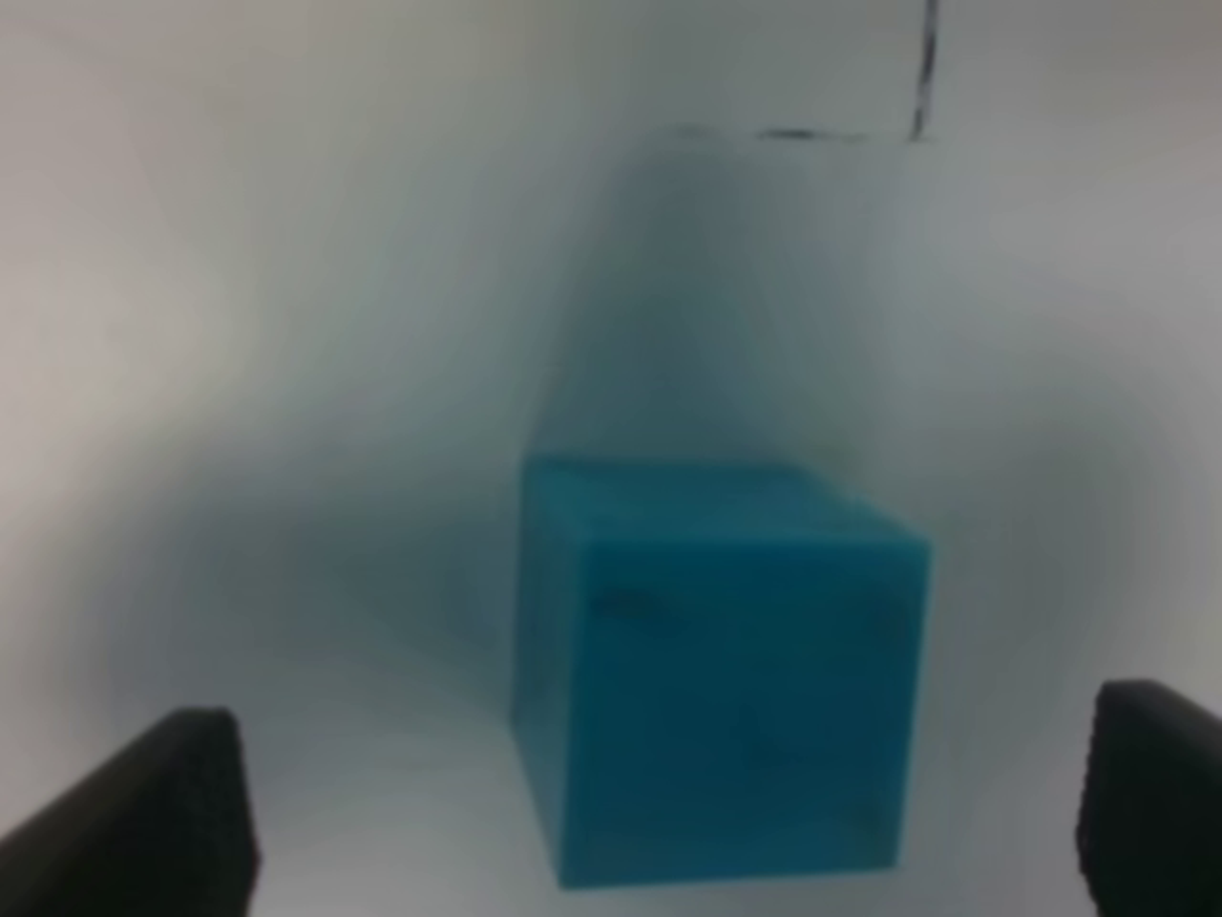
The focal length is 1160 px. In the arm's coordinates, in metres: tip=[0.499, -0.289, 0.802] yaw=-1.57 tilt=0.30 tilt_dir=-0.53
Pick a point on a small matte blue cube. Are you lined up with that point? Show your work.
Small matte blue cube: pixel (724, 669)
Going straight down, the gripper lands at: (633, 739)
Error right in the image ≈ 0.010 m
Error up in the image ≈ 0.007 m
Image right, in the arm's axes = (cos(yaw), sin(yaw)) = (cos(-1.57), sin(-1.57)) = (0.001, -1.000)
Image up, in the arm's axes = (-sin(yaw), cos(yaw)) = (1.000, 0.001)
Move = error right * image right + error up * image up = 0.010 * (0.001, -1.000) + 0.007 * (1.000, 0.001) = (0.007, -0.010) m
New position = tip + move = (0.499, -0.289) + (0.007, -0.010) = (0.506, -0.299) m
Distance to move = sqrt(0.007^2 + (-0.010)^2) = 0.012 m
Lined up (within 0.02 m)? 0.012 < 0.02, so yes
